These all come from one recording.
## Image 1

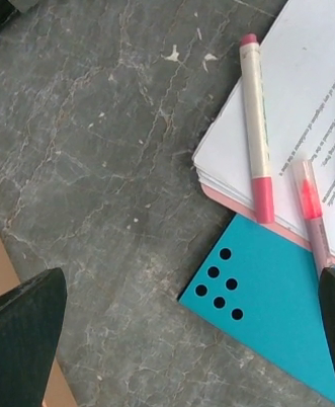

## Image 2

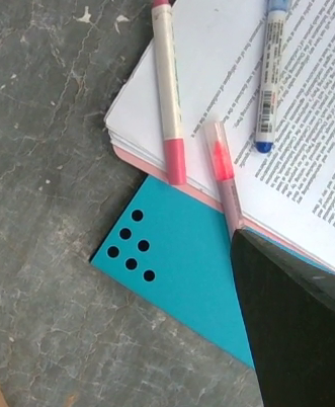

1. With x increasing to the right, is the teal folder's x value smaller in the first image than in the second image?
No.
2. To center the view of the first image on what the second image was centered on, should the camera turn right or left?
Right.
